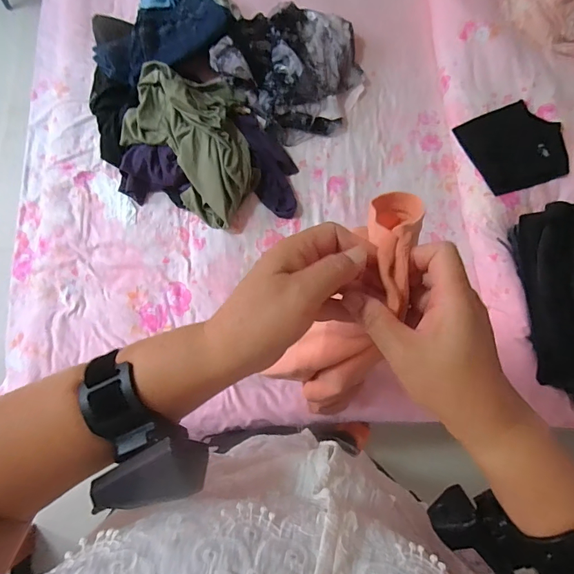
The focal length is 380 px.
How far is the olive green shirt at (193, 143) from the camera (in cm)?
83.5
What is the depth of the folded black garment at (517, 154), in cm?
88.5
